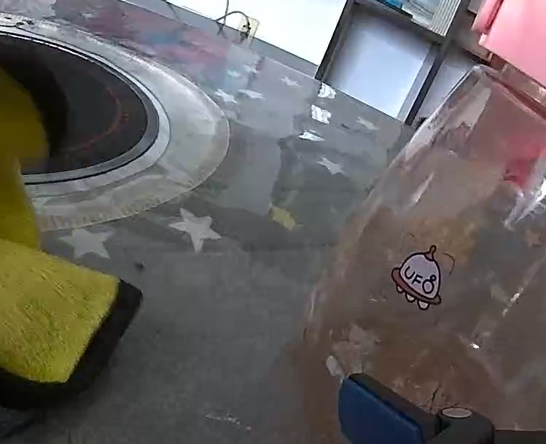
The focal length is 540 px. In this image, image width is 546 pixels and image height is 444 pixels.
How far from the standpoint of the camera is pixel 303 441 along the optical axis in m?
0.183

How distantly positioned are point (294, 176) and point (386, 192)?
18.1cm

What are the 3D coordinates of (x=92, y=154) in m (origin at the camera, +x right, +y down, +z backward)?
(-0.100, -0.039, -0.291)

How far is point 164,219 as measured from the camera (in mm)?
260

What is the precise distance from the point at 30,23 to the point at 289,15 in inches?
79.58

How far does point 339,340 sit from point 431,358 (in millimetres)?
36

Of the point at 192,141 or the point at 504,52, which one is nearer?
the point at 504,52

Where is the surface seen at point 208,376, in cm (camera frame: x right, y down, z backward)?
(-2.2, 5.6, -19.0)

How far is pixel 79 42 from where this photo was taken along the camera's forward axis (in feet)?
1.416

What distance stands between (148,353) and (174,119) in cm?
21.8

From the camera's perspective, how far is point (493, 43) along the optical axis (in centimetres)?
15.3

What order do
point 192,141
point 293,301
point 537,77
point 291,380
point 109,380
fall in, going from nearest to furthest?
point 537,77, point 109,380, point 291,380, point 293,301, point 192,141

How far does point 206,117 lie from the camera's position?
39.0cm

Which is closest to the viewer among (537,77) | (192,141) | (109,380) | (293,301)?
(537,77)

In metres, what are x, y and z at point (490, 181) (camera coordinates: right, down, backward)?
(0.062, -0.012, -0.145)

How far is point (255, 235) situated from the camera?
0.925 ft

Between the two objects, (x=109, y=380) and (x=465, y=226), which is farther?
(x=109, y=380)

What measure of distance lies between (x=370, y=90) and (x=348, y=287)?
7.268 feet

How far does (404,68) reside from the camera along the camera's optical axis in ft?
7.228

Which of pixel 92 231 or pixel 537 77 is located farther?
pixel 92 231

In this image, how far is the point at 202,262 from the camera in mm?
246

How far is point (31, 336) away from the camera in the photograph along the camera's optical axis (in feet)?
0.471

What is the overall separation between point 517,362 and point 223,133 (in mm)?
278
